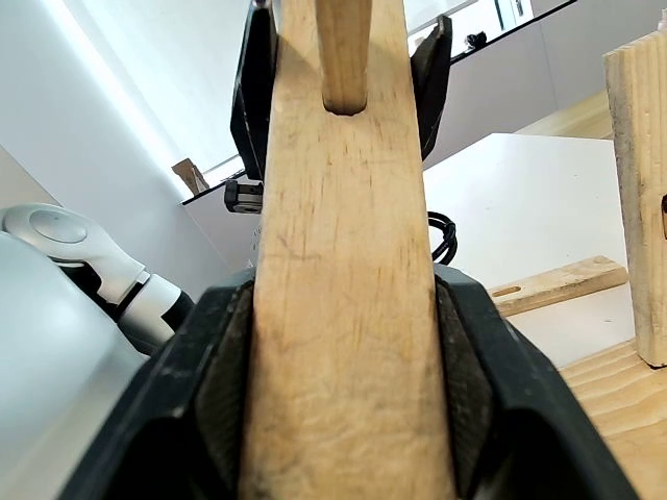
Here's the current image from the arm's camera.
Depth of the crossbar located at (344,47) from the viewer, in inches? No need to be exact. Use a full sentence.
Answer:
The crossbar located at (344,47) appears at a camera distance of 3 in.
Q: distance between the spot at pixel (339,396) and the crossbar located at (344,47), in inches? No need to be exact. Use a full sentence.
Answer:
Measured in 3D, the distance from the spot at pixel (339,396) to the crossbar located at (344,47) is 3 in.
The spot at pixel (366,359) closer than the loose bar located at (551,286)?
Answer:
yes
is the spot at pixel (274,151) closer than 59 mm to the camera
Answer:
no
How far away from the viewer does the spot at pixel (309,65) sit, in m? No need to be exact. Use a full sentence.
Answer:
Along the camera's viewing axis, the spot at pixel (309,65) is 0.10 m out.
